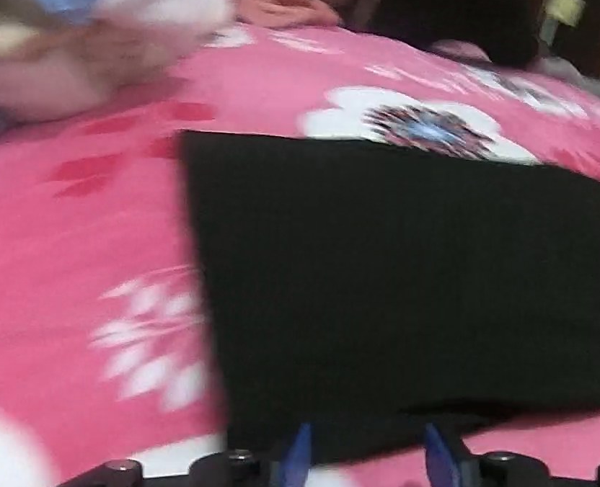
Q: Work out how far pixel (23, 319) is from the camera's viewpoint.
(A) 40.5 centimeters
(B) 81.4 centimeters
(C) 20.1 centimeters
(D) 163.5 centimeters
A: C
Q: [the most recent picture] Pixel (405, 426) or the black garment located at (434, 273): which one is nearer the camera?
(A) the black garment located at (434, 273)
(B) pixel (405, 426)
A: B
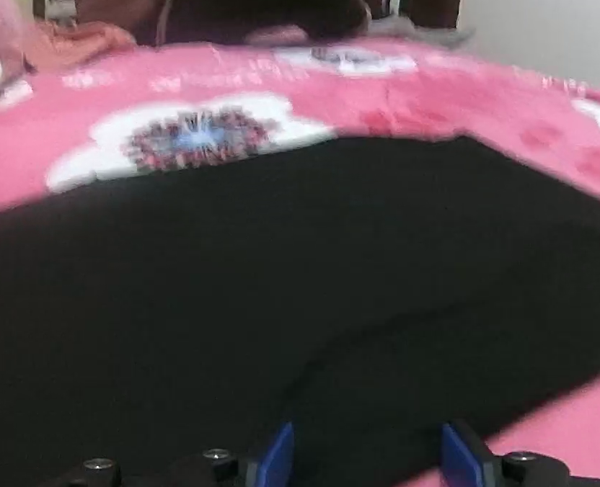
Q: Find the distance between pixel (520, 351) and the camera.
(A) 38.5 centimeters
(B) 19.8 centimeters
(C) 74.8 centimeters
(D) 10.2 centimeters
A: B
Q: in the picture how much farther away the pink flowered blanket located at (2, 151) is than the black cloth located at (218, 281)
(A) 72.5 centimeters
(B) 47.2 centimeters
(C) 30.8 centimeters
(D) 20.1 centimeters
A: D
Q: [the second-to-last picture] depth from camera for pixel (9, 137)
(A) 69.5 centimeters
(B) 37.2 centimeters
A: B
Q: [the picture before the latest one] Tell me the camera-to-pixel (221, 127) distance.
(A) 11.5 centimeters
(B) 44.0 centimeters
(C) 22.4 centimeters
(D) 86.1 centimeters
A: B
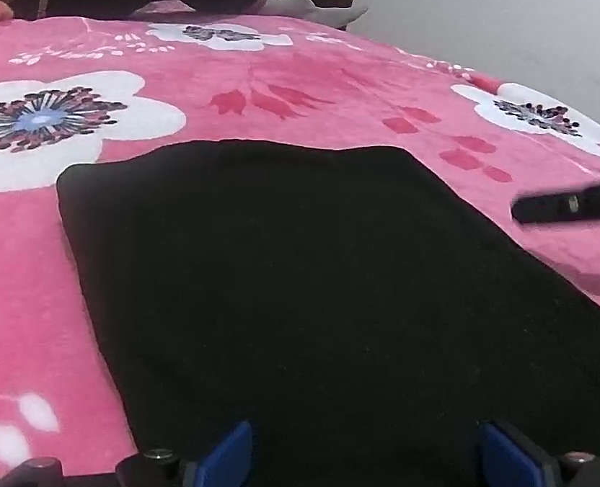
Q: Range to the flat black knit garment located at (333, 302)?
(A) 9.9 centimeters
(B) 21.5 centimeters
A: B
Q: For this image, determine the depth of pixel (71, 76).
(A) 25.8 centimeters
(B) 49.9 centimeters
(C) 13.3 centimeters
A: B
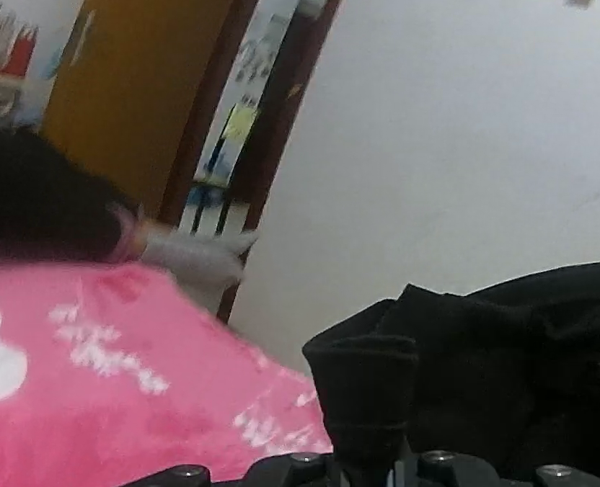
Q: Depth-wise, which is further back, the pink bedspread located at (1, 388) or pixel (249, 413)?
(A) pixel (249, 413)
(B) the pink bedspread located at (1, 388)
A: A
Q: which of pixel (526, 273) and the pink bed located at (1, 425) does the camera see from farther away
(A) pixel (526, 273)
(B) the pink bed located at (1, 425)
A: A
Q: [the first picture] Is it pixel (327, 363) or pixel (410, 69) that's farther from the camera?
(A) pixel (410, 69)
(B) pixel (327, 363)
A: A
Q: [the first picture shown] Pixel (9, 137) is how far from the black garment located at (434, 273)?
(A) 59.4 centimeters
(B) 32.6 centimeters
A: B
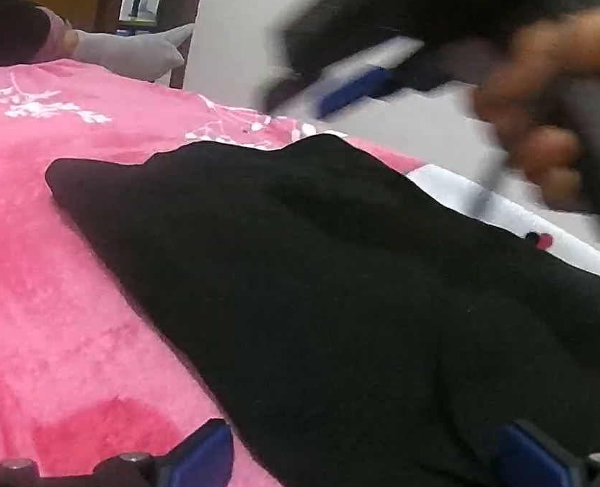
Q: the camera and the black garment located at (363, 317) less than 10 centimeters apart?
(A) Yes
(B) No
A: B
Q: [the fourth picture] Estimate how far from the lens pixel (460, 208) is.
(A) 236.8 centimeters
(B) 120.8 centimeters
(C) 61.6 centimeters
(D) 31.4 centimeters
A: B
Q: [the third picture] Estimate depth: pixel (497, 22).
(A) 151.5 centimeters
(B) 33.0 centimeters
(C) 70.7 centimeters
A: A
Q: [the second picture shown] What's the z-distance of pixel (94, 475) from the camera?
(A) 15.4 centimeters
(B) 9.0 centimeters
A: B
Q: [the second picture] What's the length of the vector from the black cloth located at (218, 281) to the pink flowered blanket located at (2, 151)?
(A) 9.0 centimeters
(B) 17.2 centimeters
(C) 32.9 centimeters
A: C
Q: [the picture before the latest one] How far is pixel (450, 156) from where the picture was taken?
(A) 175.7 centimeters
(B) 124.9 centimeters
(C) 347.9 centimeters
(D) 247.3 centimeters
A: B
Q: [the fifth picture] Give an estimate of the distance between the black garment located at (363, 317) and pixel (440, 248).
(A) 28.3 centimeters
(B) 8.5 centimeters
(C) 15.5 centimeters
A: B
